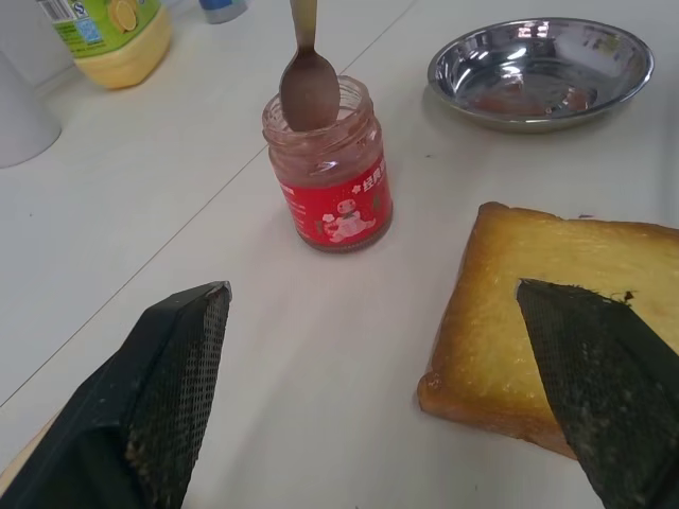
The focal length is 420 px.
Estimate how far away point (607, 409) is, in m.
0.07
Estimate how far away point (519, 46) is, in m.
0.32
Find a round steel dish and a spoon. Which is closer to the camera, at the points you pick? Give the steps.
Round steel dish: at (540, 68), depth ≈ 31.0 cm
Spoon: at (309, 90), depth ≈ 18.1 cm
Compare the depths: 18.1 < 31.0
Closer: spoon
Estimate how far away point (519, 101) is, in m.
0.29
